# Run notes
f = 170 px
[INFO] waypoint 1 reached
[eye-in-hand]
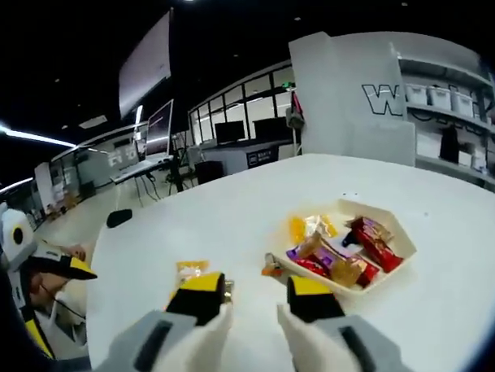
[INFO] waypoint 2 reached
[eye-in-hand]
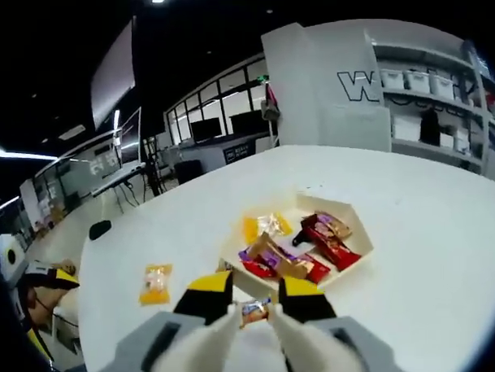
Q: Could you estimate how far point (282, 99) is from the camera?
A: That's 2.319 m.
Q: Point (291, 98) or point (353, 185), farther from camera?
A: Point (291, 98) lies farther out.
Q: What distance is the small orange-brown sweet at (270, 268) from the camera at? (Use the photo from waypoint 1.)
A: About 0.200 m from the camera.
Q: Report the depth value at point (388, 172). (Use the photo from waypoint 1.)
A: 0.530 m.
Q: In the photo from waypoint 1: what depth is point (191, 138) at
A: I'd say 5.705 m.
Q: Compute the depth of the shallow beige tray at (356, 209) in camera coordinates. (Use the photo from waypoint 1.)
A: The camera is 0.268 m from the shallow beige tray at (356, 209).
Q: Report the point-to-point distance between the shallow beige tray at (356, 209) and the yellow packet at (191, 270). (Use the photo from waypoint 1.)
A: 0.294 m
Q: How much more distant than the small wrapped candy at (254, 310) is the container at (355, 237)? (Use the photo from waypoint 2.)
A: It's 0.109 m farther away.
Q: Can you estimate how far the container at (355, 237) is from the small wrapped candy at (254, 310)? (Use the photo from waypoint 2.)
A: Just about 0.187 m.
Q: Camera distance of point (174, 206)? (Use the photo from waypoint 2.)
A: Its depth is about 0.471 m.
